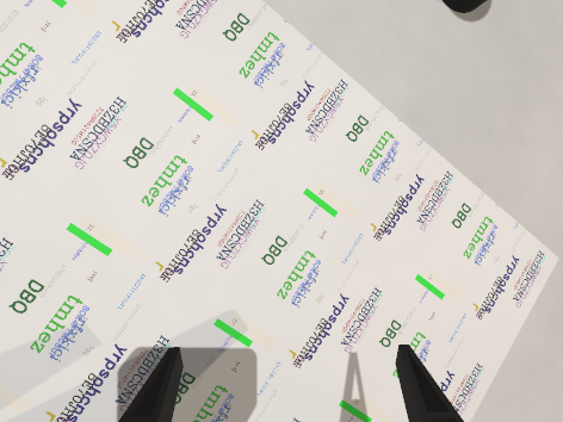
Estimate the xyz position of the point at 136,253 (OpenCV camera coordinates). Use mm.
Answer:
(-59, 18, 185)

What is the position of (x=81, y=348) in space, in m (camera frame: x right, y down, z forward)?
(-0.079, 0.055, 0.177)

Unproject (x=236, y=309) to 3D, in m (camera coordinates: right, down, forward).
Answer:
(-0.019, 0.043, 0.194)

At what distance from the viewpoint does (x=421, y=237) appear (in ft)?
0.72

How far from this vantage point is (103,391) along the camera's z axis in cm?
17.7

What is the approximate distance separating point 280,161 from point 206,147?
0.109ft

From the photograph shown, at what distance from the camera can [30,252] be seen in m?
0.17

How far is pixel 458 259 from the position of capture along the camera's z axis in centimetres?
22.5

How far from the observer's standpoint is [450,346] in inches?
8.66

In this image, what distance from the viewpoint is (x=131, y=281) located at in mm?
183

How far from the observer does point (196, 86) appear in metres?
0.20

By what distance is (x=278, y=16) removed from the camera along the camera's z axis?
0.21m

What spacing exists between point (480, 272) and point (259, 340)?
0.391ft

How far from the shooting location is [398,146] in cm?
22.0
